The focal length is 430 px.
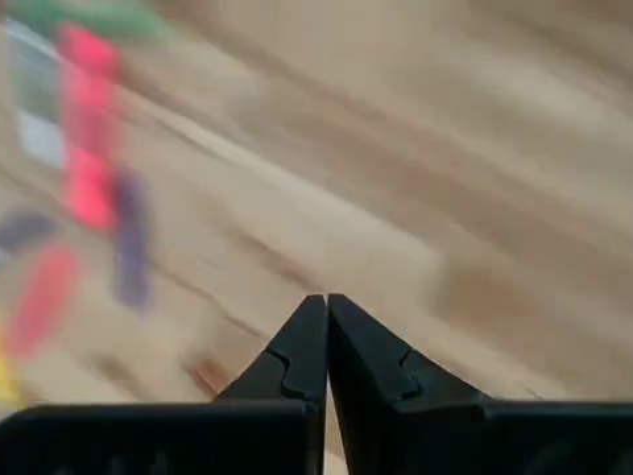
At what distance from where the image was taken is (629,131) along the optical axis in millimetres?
214

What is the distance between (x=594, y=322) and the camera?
21.9 centimetres

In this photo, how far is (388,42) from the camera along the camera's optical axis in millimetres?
236

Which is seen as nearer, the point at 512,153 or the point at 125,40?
the point at 512,153

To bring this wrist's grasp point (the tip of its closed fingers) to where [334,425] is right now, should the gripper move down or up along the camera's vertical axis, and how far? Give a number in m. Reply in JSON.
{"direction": "down", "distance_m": 0.090}

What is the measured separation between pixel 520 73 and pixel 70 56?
28.0cm

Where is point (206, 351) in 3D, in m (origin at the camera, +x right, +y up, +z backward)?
(-0.069, -0.071, -0.263)

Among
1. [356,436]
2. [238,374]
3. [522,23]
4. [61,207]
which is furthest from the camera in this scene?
[61,207]

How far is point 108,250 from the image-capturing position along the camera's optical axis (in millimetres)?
277

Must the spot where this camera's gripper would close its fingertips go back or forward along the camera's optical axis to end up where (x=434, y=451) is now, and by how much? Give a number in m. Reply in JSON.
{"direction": "back", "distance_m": 0.064}

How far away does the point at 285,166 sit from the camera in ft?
0.820

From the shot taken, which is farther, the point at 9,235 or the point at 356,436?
the point at 9,235

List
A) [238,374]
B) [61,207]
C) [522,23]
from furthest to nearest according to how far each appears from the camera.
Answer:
[61,207] > [238,374] > [522,23]

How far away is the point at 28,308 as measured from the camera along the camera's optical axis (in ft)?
0.958

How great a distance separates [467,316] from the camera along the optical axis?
23.1 centimetres

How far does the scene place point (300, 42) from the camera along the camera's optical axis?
0.246m

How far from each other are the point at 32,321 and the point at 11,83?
0.172 metres

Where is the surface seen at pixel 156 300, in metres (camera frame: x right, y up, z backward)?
(-0.104, -0.041, -0.270)

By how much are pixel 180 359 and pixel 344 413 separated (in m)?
0.210

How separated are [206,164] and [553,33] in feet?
0.652

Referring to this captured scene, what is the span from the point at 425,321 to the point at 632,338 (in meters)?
0.097

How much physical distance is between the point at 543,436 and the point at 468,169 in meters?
0.209

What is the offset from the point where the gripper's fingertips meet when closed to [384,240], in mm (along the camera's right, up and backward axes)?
(34, 17, -130)

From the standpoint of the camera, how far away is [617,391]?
218 mm

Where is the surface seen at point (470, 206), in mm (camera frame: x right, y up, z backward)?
(80, 16, -230)

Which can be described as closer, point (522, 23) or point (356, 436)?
point (356, 436)

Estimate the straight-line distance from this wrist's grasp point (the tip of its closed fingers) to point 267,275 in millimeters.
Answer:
148
